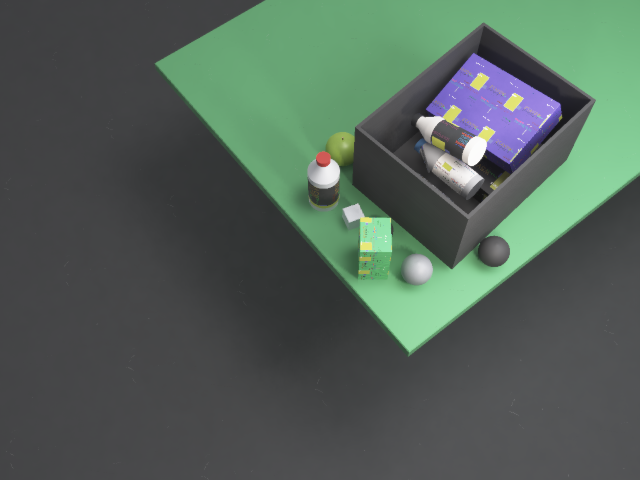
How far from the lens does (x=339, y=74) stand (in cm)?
187.4

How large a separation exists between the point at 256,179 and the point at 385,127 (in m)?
0.323

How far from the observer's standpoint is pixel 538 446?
6.807ft

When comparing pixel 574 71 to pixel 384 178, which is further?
pixel 574 71

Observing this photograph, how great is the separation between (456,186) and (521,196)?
0.185 meters

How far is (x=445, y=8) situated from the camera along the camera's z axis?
6.471 feet

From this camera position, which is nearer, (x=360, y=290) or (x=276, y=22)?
(x=360, y=290)

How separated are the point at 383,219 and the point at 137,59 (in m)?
1.561

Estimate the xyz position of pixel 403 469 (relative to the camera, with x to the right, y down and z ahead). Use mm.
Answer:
(226, 621, 2050)

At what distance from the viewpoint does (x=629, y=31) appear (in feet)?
6.326

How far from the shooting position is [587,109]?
155.2 cm

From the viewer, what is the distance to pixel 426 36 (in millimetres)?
1928

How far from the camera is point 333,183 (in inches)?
63.02

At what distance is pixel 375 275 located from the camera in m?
1.594

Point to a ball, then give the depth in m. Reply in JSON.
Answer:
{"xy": [416, 269], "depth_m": 1.553}

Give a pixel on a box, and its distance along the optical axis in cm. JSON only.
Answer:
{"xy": [374, 248], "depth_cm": 150.0}

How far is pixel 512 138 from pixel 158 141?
1.377 metres

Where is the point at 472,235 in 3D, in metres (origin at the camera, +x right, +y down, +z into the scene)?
(0.311, -0.009, 1.546)

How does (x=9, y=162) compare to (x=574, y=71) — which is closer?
(x=574, y=71)
